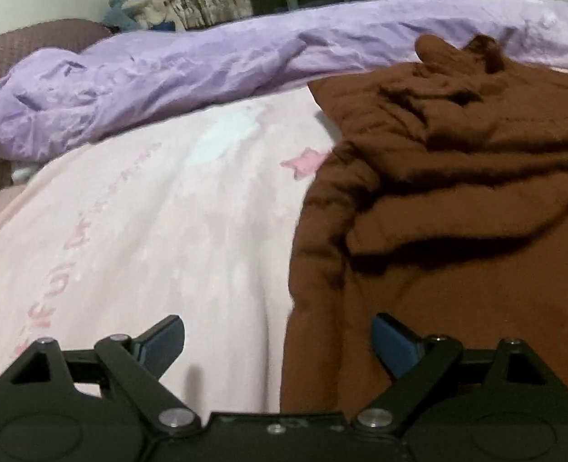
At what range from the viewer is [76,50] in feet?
4.152

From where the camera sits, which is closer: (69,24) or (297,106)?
(297,106)

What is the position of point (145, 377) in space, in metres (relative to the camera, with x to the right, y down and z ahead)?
(-0.034, 0.036, 0.073)

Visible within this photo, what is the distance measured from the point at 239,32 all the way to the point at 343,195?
648 millimetres

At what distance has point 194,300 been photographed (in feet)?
0.631

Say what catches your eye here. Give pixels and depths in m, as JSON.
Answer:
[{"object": "large brown garment", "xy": [473, 196], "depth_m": 0.172}, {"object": "pink bedsheet", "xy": [133, 237], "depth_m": 0.258}, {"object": "rumpled purple duvet", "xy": [224, 65], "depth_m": 0.495}]

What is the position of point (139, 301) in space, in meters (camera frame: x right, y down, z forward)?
(-0.093, 0.045, 0.201)

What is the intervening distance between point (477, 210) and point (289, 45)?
444mm

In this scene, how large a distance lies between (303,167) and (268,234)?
0.282 ft

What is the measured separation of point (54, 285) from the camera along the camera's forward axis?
0.231 metres

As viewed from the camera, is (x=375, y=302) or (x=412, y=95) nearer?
(x=375, y=302)

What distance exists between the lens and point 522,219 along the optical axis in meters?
0.149

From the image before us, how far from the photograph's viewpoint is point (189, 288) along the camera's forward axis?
0.201 meters

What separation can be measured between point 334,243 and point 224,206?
121 millimetres

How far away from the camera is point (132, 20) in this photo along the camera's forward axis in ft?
5.973

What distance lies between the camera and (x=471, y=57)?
0.355m

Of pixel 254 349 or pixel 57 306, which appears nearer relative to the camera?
pixel 254 349

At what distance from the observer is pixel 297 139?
1.081 feet
